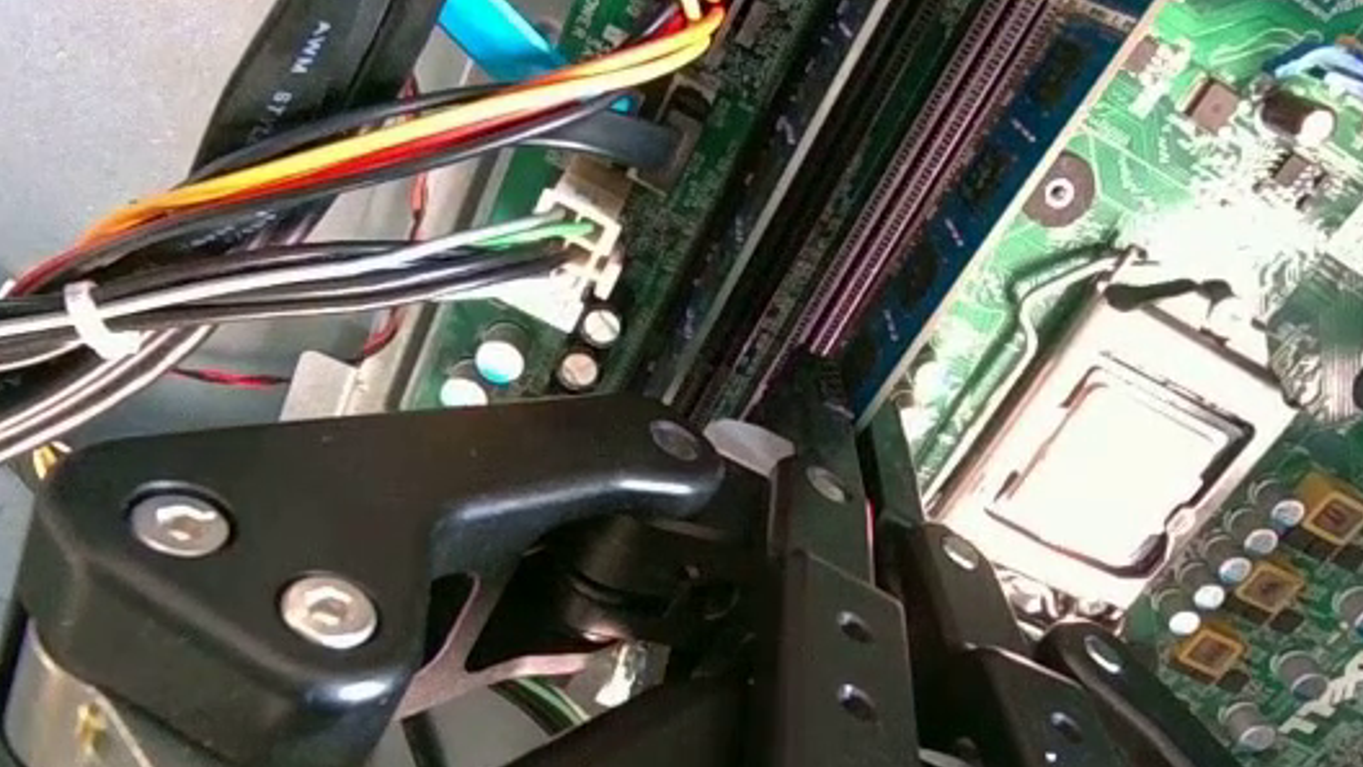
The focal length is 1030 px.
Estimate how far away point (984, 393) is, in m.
0.182
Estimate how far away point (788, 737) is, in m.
0.079
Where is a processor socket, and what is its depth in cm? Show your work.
Location: (1144, 422)
Edges: (1012, 568), (1213, 339)
Apparent size = √((1213 − 1012)² + (568 − 339)²) = 305 px
Actual size ≈ 5.5 cm
Distance from the camera = focal length × actual size ÷ apparent size = 1030 × 5.5 ÷ 305 = 18.6 cm
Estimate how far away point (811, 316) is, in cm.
16.9
